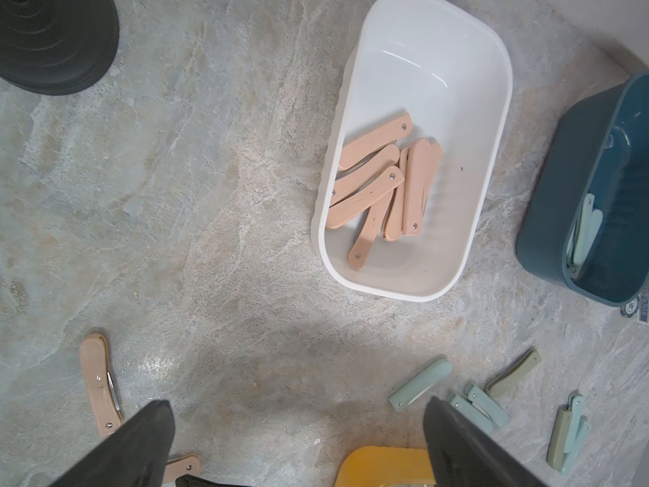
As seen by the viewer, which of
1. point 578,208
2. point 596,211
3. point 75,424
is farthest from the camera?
point 596,211

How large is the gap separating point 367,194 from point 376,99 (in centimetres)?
9.8

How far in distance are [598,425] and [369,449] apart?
466mm

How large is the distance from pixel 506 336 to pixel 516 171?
8.55 inches

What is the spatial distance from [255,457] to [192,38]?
41.7 cm

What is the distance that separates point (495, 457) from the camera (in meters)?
0.067

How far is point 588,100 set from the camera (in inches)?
14.26

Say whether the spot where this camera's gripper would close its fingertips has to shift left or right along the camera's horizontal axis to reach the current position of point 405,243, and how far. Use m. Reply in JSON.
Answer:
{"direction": "right", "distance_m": 0.103}

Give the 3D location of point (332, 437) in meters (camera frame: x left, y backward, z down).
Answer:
(-0.008, -0.338, 0.231)

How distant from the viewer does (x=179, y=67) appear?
0.791 ft

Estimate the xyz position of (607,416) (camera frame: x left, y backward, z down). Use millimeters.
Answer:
(-505, -525, 291)

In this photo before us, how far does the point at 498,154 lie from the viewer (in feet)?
1.209

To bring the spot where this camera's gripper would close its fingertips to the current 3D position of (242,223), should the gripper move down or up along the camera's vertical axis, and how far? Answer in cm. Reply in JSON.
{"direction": "up", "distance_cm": 7.3}

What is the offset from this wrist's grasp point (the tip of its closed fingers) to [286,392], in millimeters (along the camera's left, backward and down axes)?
(38, -218, 110)

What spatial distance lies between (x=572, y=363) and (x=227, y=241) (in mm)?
569

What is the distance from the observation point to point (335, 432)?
1.112 feet

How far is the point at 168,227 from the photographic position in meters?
0.250

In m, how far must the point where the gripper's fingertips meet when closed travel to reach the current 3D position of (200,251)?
0.211

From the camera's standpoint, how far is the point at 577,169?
34.2 centimetres

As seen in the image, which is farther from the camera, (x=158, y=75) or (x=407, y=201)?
(x=407, y=201)

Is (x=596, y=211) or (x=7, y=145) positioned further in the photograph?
(x=596, y=211)

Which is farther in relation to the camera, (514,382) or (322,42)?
(514,382)

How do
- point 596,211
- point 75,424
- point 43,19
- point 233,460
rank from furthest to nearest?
point 596,211 → point 233,460 → point 75,424 → point 43,19

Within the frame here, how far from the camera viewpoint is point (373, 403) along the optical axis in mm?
354

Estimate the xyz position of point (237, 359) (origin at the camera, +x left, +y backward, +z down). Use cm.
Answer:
(9.7, -28.7, 12.0)

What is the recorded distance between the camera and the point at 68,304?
8.94 inches

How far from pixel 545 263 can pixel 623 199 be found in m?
0.182
